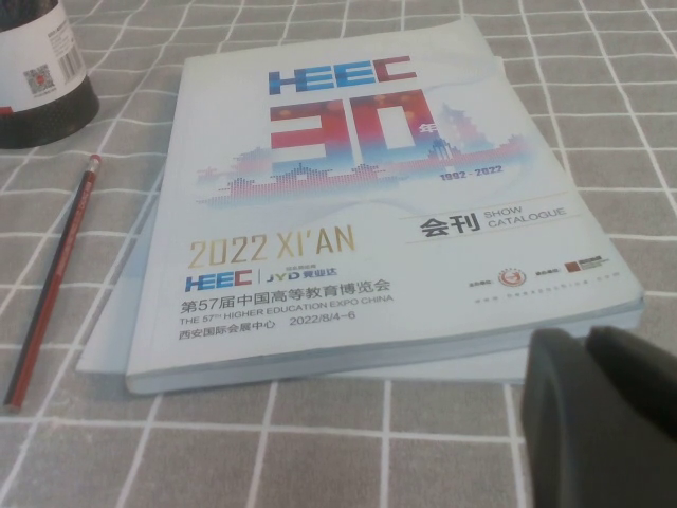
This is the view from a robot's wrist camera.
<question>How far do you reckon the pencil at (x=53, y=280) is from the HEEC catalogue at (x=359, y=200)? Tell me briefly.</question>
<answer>The pencil at (x=53, y=280) and the HEEC catalogue at (x=359, y=200) are 15.9cm apart.</answer>
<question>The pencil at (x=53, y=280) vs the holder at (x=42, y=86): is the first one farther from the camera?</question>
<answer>No.</answer>
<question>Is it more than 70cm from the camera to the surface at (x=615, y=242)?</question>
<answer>No.</answer>
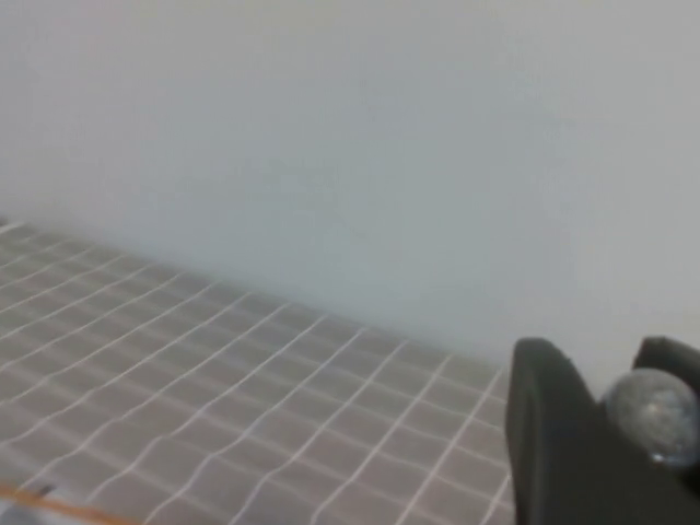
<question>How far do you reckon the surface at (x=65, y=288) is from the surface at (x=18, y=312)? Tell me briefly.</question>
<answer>The surface at (x=65, y=288) and the surface at (x=18, y=312) are 6.2cm apart.</answer>
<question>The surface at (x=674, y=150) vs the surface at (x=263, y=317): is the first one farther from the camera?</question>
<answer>No.</answer>
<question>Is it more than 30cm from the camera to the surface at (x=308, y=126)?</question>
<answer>Yes.</answer>
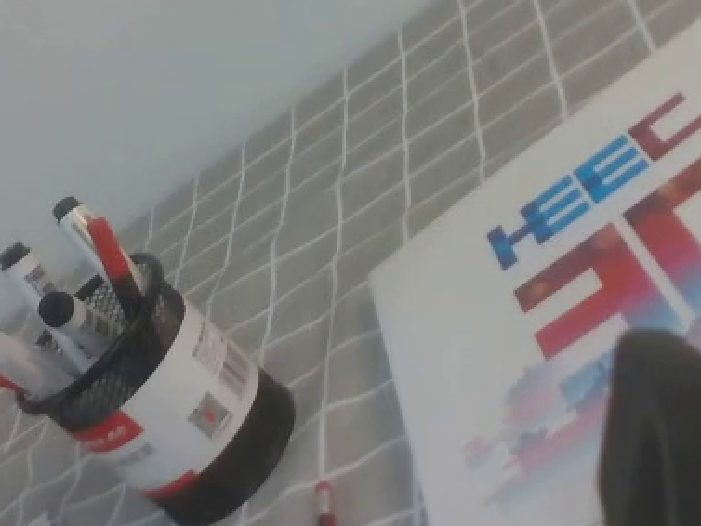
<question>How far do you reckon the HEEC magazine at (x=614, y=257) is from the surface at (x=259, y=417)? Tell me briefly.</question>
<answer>The HEEC magazine at (x=614, y=257) and the surface at (x=259, y=417) are 17.9cm apart.</answer>
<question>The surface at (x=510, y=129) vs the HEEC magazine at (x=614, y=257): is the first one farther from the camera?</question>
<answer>Yes.</answer>
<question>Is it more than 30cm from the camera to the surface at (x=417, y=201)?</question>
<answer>Yes.</answer>
